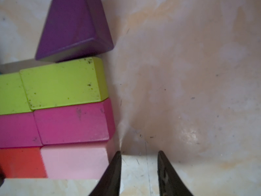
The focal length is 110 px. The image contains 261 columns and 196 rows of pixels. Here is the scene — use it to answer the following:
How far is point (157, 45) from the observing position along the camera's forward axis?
8.2 centimetres

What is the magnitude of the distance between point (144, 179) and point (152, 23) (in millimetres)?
127

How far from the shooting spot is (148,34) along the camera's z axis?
0.268 ft

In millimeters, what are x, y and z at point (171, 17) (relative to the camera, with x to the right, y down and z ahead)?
(30, -54, 77)

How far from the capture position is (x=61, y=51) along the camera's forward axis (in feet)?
0.214

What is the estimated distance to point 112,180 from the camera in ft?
0.230

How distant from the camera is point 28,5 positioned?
0.304 feet

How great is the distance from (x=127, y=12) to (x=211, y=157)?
13.0 cm

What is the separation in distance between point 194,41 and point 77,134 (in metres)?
0.111

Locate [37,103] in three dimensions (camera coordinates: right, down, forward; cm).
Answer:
(-7.3, 0.4, 9.1)

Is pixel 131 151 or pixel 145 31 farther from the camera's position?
pixel 131 151

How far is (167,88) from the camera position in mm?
87

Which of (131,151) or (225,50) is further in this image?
(131,151)

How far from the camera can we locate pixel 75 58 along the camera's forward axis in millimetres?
84

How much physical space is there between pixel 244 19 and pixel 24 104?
0.173 m

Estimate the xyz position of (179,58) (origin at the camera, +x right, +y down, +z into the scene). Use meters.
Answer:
(0.038, -0.028, 0.081)

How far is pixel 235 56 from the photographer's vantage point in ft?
0.245

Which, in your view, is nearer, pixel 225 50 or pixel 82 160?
pixel 225 50

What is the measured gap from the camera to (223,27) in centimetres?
7.3

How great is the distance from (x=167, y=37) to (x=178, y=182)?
3.57 inches
